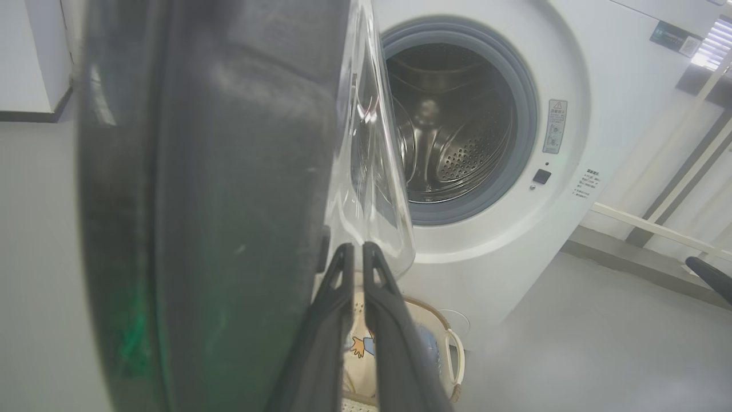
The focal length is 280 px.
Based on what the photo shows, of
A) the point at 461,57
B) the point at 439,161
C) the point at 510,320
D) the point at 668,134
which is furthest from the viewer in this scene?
the point at 668,134

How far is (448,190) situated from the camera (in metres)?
0.54

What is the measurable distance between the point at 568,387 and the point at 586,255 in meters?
0.89

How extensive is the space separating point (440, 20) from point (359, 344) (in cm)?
54.3

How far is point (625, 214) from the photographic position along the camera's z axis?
1290 millimetres

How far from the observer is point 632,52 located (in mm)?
358

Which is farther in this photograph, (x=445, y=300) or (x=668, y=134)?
(x=668, y=134)

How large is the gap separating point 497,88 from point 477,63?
49 mm

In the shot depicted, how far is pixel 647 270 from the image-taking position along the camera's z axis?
4.288 feet

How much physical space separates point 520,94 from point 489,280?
0.35 metres

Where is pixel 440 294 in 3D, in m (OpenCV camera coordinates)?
(0.163, 0.160, 0.614)

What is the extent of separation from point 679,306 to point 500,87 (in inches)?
60.07

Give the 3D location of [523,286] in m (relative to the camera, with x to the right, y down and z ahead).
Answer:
(0.319, 0.131, 0.563)

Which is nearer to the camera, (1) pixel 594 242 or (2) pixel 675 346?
(2) pixel 675 346

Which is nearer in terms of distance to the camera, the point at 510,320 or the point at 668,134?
the point at 510,320

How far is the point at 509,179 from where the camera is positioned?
0.49 meters

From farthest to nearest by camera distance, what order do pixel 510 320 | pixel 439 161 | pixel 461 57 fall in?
pixel 510 320 > pixel 439 161 > pixel 461 57

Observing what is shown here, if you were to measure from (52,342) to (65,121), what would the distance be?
1160 mm

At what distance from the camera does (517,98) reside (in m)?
0.43

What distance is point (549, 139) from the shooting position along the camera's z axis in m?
0.45

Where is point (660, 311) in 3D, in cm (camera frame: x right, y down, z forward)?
(123.1, 36.9, 111.6)

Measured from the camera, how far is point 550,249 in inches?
20.21

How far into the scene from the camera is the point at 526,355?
746mm
